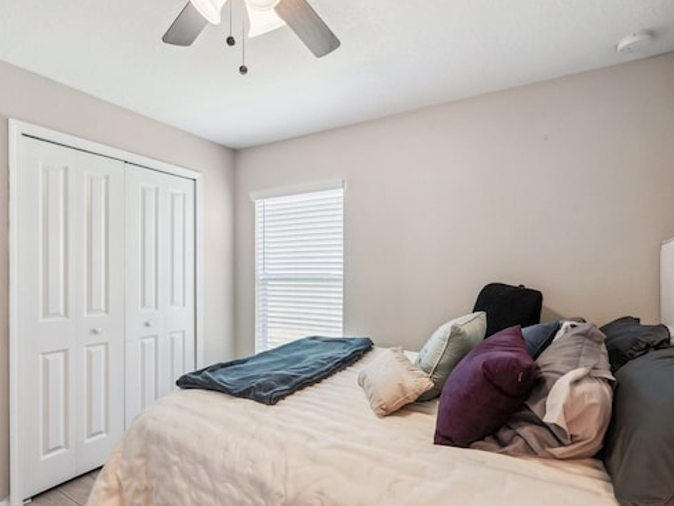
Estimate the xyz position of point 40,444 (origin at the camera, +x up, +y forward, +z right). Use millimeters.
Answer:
(-1186, 2055, -1833)

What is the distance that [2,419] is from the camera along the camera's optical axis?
1.92 meters

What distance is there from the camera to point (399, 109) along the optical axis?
2.79 m

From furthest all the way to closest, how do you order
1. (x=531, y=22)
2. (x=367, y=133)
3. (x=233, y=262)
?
(x=233, y=262) > (x=367, y=133) > (x=531, y=22)

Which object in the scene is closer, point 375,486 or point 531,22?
point 375,486

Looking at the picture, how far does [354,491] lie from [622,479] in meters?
0.67

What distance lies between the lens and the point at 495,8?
1.73 m

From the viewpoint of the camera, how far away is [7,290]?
6.49ft

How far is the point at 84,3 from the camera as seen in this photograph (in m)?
1.61

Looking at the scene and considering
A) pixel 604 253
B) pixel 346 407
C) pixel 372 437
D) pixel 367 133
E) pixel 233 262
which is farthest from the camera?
pixel 233 262

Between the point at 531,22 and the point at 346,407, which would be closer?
the point at 346,407

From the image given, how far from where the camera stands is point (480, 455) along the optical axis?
113 centimetres

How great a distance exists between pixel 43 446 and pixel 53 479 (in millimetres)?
229

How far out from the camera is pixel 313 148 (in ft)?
10.6

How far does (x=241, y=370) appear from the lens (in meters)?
1.92

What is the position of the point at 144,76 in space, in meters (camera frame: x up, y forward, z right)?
(1.10, 2.23, -1.21)

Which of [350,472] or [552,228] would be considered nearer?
[350,472]

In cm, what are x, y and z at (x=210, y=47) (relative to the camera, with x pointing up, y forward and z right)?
(111, 196, -70)

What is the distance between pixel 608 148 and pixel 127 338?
3450mm

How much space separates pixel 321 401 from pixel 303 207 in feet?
6.65

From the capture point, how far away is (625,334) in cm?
153

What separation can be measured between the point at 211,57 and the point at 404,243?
1.79 metres

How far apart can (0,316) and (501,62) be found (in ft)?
10.7
